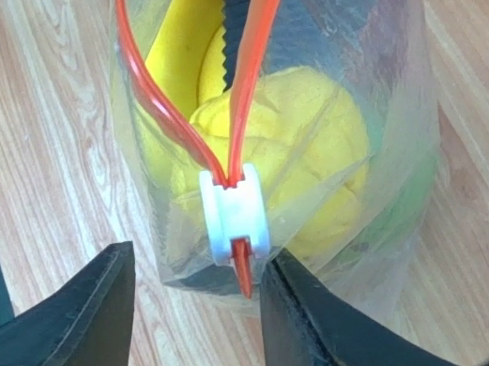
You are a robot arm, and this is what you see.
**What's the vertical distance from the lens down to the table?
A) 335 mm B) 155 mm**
A

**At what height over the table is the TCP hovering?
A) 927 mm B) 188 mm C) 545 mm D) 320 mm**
B

